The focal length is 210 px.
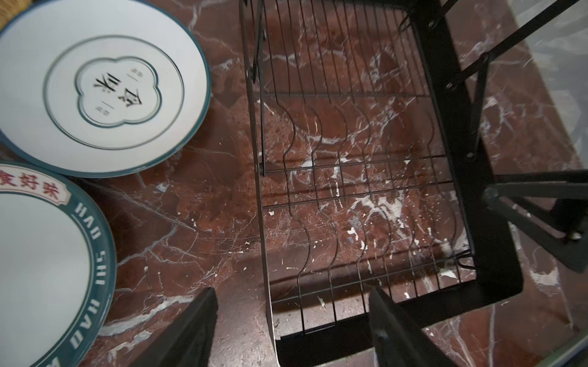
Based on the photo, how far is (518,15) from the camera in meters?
0.48

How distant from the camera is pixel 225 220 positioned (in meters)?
0.24

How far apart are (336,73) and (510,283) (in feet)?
1.13

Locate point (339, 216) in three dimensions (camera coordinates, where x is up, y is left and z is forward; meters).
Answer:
(-0.042, -0.061, 0.269)

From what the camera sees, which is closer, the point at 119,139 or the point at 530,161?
the point at 119,139

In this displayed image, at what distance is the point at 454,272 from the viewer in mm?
293

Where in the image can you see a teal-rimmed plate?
[47,264]

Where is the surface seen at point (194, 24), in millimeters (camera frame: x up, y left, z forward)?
(200, 133, 277)

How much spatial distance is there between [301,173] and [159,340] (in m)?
0.22

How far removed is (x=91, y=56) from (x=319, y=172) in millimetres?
296

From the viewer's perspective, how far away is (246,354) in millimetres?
214

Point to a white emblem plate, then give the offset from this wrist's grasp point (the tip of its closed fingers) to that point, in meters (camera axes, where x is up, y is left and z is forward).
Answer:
(102, 86), offset (0.153, 0.216, 0.137)

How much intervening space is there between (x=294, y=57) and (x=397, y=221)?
265 millimetres

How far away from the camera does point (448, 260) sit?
29.5 cm

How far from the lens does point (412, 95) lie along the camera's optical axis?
1.109ft

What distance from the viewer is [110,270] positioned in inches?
7.22

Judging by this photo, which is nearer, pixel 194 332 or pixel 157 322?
pixel 194 332

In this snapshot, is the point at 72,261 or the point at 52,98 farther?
the point at 52,98

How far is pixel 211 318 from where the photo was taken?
9.1 cm
